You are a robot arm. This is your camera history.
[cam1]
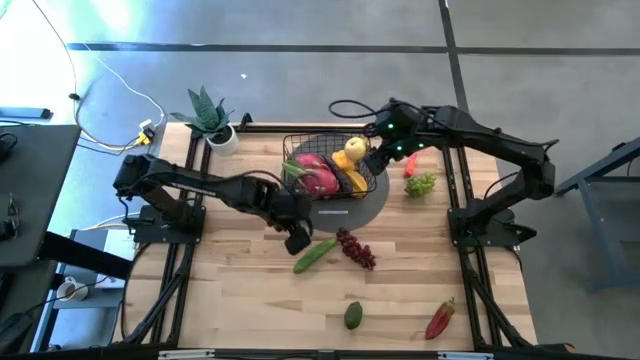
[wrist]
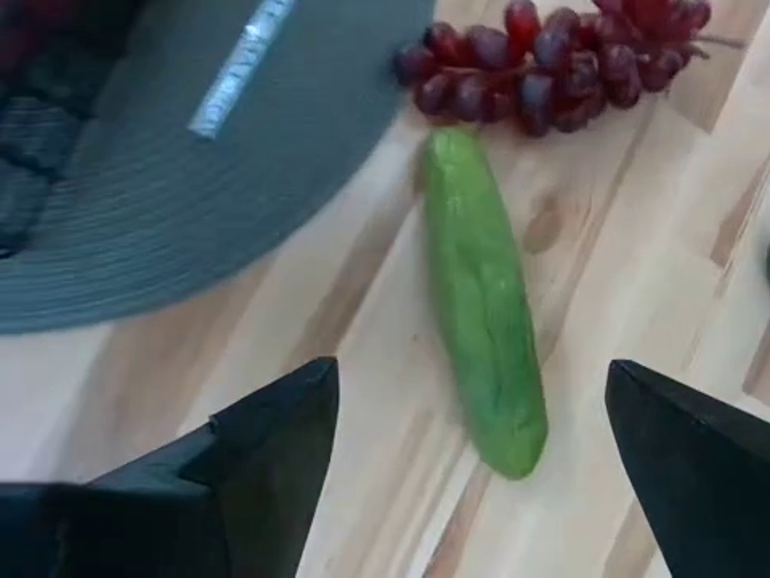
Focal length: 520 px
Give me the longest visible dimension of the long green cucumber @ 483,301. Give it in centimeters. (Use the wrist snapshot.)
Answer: 16.1cm
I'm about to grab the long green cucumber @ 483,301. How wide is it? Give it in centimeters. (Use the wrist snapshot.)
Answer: 4.1cm
